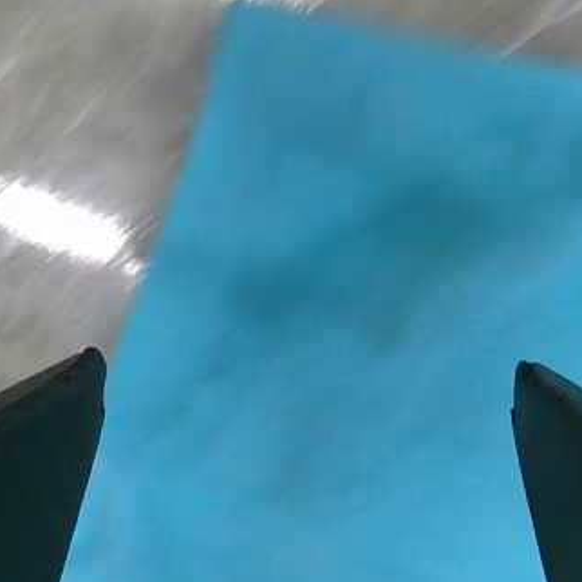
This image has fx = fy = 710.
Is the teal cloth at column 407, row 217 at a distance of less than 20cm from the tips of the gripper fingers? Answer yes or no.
yes
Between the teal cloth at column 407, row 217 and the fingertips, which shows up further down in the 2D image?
the fingertips
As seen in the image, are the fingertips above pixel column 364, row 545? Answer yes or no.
yes
